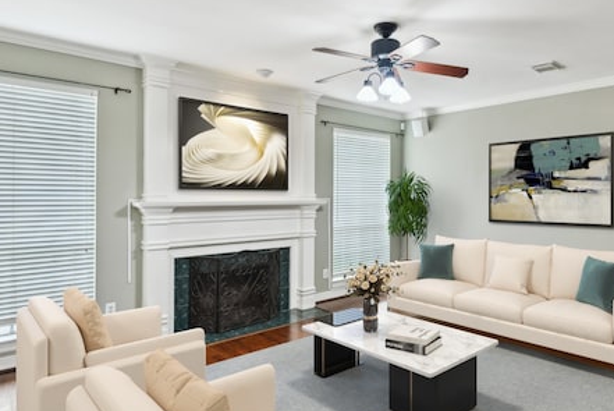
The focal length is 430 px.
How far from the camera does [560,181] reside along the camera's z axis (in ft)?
15.4

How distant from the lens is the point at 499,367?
339 centimetres

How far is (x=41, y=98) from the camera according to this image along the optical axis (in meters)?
3.80

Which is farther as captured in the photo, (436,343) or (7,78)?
(7,78)

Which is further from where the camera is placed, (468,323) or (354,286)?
(468,323)

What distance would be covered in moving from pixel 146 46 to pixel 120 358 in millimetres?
2618

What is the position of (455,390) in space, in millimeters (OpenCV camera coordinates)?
(958, 1181, 2687)

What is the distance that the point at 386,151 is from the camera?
6.38m

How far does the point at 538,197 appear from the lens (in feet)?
16.1

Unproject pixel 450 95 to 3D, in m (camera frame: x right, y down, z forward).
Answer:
(1.83, -1.40, 5.23)

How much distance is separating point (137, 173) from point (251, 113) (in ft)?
4.42

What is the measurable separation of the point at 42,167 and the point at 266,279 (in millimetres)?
2371

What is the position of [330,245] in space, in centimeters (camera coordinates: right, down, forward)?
(33, 53, 570)

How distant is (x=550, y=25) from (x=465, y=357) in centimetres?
246

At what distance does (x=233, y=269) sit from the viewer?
471cm

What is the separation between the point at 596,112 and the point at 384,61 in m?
2.93

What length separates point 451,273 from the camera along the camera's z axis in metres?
4.60

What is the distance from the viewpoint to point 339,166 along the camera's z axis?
19.0ft

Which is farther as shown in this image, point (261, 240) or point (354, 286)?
point (261, 240)

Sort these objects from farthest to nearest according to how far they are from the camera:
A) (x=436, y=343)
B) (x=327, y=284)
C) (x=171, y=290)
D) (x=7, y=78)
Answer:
(x=327, y=284), (x=171, y=290), (x=7, y=78), (x=436, y=343)

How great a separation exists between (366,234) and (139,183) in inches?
123

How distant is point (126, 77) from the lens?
418cm

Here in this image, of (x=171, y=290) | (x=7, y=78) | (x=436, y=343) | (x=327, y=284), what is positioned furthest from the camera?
(x=327, y=284)
